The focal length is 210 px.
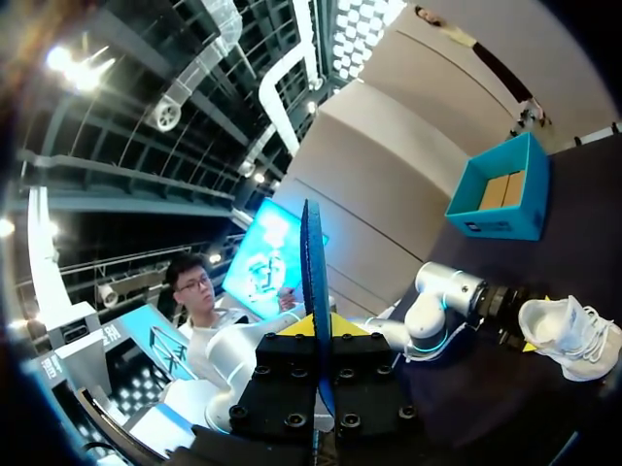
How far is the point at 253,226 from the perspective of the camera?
1726 millimetres

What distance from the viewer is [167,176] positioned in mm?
5253

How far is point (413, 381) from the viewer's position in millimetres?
485

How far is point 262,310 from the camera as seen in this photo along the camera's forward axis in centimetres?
184.4

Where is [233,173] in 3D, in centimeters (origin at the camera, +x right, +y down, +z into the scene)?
(-411.1, -297.4, 830.2)

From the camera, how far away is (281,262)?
69.11 inches

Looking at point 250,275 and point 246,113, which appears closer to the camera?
point 250,275

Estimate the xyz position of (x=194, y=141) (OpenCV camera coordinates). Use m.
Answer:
(-4.512, -3.402, 5.486)

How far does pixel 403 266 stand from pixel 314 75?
7803mm

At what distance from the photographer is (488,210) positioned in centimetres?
42.8

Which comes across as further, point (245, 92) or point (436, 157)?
point (245, 92)

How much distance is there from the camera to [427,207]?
1.71 meters

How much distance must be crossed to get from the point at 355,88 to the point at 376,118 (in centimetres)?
45.4

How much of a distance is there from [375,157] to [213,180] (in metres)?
7.97

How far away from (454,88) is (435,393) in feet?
8.17

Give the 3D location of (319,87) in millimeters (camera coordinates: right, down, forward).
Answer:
(-216, -6151, 6683)

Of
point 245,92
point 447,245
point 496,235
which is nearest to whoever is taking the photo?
point 496,235

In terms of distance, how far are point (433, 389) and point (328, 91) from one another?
903.2cm

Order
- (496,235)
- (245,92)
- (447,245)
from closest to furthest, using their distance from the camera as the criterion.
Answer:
(496,235), (447,245), (245,92)

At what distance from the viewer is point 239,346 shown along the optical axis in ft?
1.10

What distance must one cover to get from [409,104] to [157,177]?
716.5 centimetres

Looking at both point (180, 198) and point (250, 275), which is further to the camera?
point (180, 198)

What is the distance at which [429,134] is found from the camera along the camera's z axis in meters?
1.70
